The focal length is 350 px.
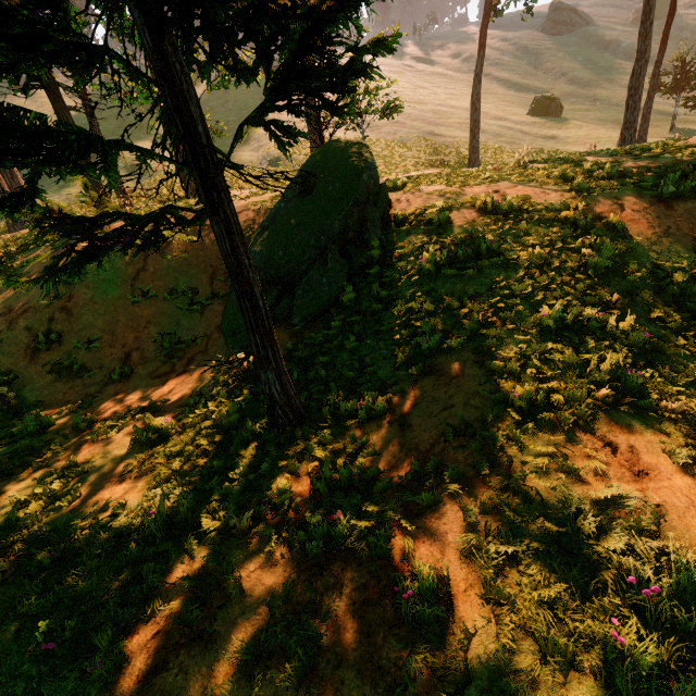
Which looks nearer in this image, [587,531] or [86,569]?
[587,531]

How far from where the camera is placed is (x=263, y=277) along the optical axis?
9945 mm

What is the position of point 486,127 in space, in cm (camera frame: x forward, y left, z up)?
(3653, -1456, 2312)

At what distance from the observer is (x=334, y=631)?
324 cm

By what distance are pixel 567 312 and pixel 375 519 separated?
503cm

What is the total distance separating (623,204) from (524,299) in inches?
210

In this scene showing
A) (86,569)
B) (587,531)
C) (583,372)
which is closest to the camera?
(587,531)

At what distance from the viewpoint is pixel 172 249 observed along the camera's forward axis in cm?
1138

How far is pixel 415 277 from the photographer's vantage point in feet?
26.6

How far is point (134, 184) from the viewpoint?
32.8m

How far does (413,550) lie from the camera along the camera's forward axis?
3.74 metres

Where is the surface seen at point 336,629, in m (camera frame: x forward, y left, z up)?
(3.25, 0.11, -2.63)

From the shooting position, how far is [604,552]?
3119mm

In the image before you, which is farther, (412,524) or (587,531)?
(412,524)

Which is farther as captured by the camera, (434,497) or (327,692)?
(434,497)

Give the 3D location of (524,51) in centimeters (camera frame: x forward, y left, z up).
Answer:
(7275, -3694, 6195)

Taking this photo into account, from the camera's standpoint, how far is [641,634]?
258 centimetres

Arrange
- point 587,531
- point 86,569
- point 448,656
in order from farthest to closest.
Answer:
point 86,569 > point 587,531 > point 448,656

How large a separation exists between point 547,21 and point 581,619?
4448 inches

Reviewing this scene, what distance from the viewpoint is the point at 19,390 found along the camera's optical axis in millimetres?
9539

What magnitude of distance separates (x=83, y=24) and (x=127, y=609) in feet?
53.8

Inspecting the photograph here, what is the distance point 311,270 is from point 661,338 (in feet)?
24.5

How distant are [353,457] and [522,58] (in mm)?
97513
